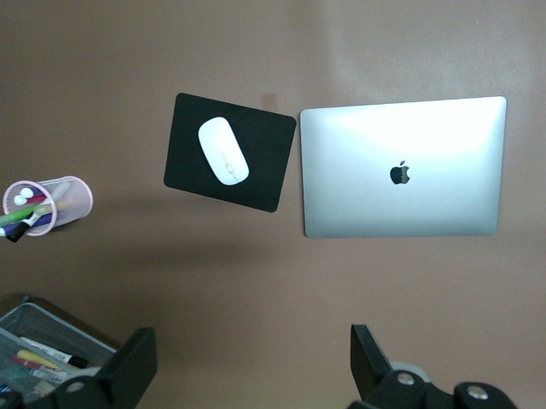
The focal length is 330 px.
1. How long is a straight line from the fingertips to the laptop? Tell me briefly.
My estimate: 43.3 cm.
